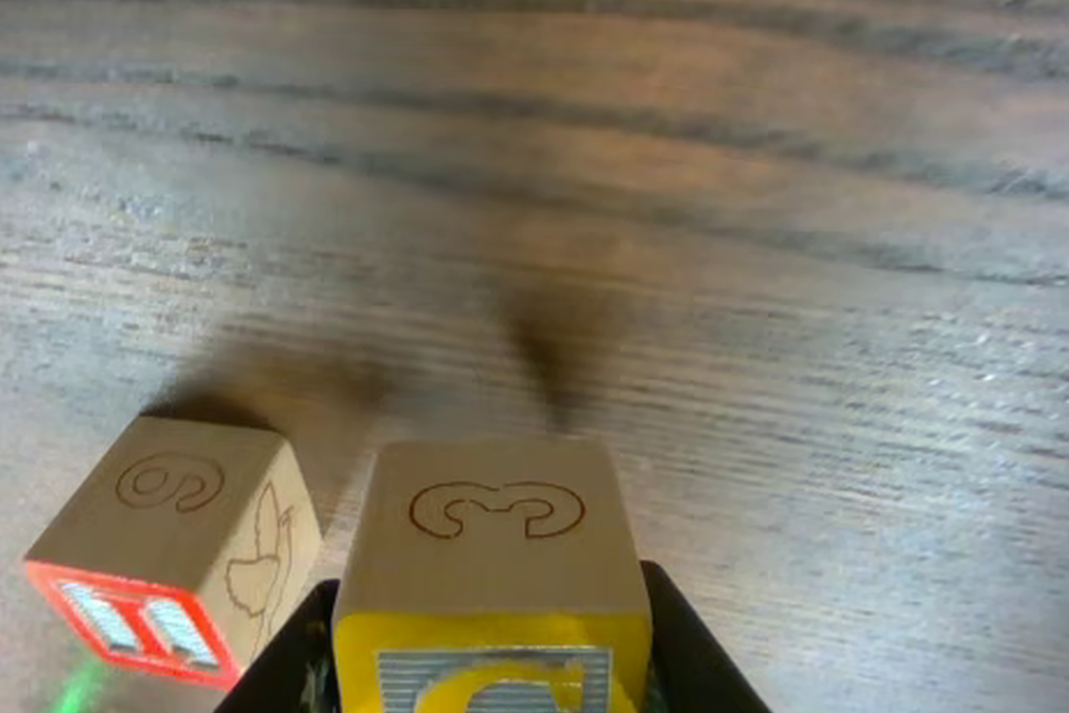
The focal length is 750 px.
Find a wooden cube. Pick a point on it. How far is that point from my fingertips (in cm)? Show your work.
Where the fingertips would meet: pixel (466, 619), depth ≈ 9.5 cm
Wooden cube: pixel (496, 609), depth ≈ 7.2 cm
Forward = object depth - fingertip depth = 7.2 - 9.5 = -2.3 cm
Right of the fingertips ≈ 0.3 cm
Down from the fingertips ≈ -0.9 cm
Total distance = sqrt(forward^2 + right^2 + down^2) = sqrt((-2.3)^2 + 0.3^2 + (-0.9)^2) = 2.5 cm
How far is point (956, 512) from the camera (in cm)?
9.8
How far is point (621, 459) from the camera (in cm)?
10.7
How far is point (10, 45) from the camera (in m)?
0.087
